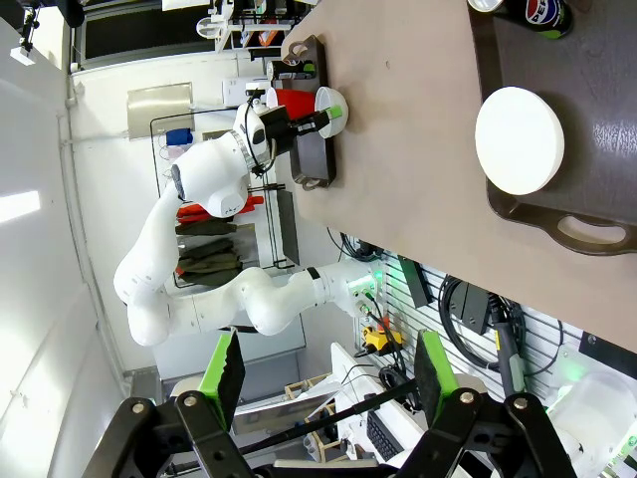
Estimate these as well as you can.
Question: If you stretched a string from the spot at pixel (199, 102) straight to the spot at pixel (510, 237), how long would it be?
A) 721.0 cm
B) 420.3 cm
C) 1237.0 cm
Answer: B

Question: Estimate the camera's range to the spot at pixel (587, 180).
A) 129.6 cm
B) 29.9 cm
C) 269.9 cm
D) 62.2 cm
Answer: B

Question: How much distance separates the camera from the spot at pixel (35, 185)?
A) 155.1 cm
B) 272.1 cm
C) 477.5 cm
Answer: B

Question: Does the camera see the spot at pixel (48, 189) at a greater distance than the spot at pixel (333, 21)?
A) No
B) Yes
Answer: B

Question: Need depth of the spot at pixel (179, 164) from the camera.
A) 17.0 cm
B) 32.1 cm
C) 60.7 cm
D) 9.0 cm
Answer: C

